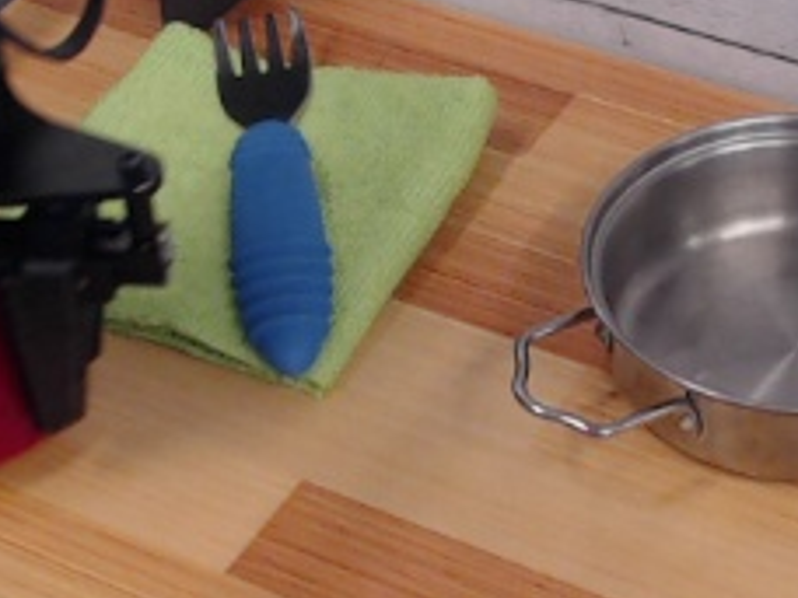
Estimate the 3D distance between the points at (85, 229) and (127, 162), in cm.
1.7
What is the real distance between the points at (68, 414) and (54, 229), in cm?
4.8
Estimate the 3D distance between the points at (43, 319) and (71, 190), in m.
0.031
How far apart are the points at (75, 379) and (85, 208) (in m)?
0.039
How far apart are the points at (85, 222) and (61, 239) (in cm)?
0.6
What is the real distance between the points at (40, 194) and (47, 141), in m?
0.016
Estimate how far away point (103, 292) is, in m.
0.468
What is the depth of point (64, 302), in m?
0.437
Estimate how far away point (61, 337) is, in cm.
44.5
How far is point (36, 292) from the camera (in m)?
0.435
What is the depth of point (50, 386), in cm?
45.6
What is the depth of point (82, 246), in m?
0.434
